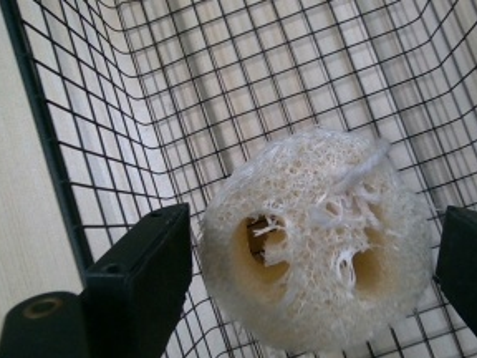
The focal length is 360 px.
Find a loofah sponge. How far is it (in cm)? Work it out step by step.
Location: (315, 251)
Opposite edges: (218, 304), (404, 188)
Size in pixels = sqrt((404 - 218)^2 + (304 - 188)^2) = 219 px
True size: about 5.9 cm
Distance from the camera = focal length * true size / size in pixels = 360 * 5.9 / 219 = 9.7 cm
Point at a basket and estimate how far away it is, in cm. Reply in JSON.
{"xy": [171, 82], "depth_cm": 18.3}
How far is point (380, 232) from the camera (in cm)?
9.2
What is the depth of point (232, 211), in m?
0.095
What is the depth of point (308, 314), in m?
0.096
